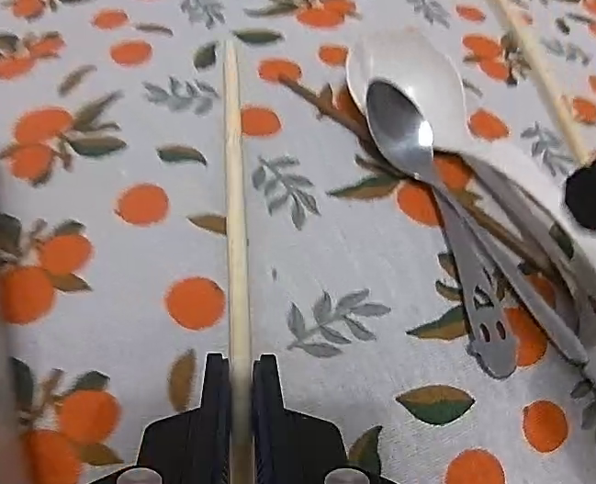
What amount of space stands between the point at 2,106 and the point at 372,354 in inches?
8.08

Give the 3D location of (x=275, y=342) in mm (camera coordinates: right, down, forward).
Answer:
(-8, 34, 190)

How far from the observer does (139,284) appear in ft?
0.644

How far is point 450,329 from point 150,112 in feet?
0.527

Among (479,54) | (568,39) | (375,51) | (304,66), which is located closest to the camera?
(375,51)

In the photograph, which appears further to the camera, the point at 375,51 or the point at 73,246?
the point at 375,51

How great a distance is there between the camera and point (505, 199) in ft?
0.787

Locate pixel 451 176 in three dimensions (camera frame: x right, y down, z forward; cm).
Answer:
(6.9, -2.9, 24.5)

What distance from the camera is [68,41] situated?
0.908 ft

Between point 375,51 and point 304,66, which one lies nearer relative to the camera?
point 375,51

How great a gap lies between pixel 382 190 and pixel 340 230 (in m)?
0.029

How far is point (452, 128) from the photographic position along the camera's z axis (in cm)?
24.6

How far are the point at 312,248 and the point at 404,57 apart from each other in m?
0.104

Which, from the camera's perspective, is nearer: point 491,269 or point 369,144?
point 491,269

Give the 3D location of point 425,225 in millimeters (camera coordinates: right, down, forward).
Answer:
(52, -7, 227)

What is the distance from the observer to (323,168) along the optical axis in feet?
0.783

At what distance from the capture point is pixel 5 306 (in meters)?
0.184

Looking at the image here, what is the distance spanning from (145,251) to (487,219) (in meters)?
0.140

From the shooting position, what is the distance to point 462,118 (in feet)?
0.814

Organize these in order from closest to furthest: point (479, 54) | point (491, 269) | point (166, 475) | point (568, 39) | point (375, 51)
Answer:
point (166, 475)
point (491, 269)
point (375, 51)
point (479, 54)
point (568, 39)

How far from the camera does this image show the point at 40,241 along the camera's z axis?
0.661 feet

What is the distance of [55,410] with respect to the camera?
6.50 inches

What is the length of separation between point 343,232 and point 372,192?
0.083ft
